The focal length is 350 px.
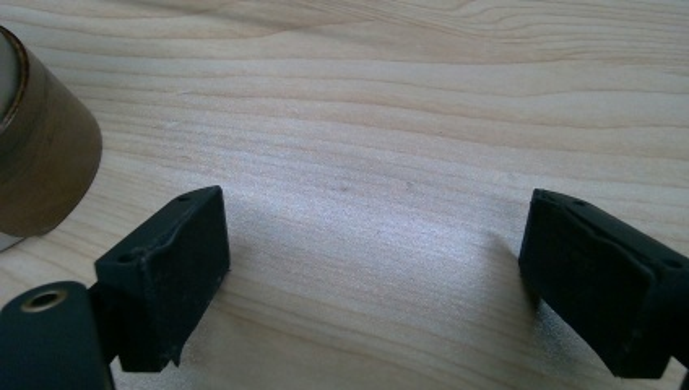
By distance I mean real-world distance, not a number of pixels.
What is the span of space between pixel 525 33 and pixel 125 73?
0.518 feet

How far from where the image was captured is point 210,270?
0.262 ft

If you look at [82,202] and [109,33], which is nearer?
[82,202]

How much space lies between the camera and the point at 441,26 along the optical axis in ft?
0.473

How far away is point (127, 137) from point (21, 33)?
76 mm

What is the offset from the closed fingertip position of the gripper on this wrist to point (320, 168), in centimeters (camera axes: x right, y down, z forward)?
(-1.6, -1.5, 0.2)

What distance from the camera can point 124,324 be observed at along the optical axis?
59mm

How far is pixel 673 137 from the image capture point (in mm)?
120

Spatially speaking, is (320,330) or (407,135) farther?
(407,135)

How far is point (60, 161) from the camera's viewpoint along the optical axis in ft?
0.331

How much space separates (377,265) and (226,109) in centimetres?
7.6

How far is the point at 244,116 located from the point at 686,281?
119 mm

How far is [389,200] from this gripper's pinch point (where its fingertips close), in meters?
0.008

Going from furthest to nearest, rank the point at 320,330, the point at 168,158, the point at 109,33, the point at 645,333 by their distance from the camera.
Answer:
the point at 109,33
the point at 168,158
the point at 320,330
the point at 645,333

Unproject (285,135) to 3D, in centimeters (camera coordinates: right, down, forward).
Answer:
(-2.0, -2.0, 12.0)

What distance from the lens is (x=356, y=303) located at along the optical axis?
9.6cm

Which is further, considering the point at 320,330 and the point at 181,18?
the point at 181,18

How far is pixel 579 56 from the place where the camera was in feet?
0.451

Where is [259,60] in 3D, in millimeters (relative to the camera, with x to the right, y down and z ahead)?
(-33, -51, 135)

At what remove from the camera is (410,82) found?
13.1 cm

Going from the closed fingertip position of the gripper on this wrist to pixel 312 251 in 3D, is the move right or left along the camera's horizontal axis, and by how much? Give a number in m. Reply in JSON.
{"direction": "left", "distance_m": 0.018}

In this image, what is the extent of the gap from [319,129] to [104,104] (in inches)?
3.08

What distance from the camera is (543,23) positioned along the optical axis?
0.477 feet

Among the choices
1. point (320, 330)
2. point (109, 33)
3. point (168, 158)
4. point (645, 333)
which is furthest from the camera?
point (109, 33)

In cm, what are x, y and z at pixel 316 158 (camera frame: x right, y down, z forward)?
(-0.9, -1.2, 11.6)

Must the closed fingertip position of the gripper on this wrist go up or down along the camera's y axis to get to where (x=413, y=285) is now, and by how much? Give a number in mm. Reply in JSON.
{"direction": "down", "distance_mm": 18}

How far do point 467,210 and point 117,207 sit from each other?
10.7 cm
